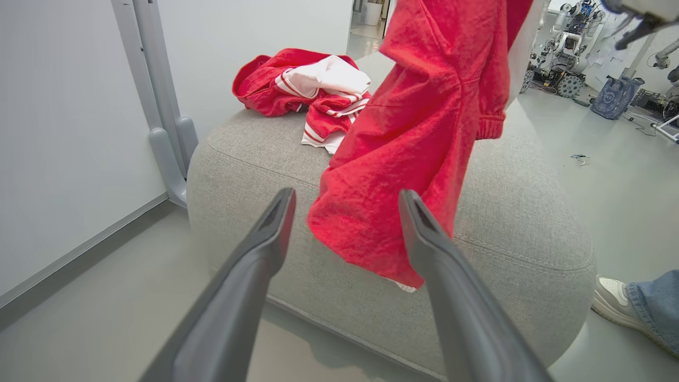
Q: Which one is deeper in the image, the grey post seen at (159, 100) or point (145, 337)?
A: The farther one is the grey post seen at (159, 100).
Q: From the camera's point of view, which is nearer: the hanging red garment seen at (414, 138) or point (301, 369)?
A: The hanging red garment seen at (414, 138) is closer.
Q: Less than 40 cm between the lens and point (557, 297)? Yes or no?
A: yes
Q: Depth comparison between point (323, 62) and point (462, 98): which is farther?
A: point (323, 62)
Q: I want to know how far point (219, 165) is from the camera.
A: Roughly 35.0 cm from the viewpoint.
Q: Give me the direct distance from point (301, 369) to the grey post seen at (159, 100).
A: Straight line: 62.2 cm.
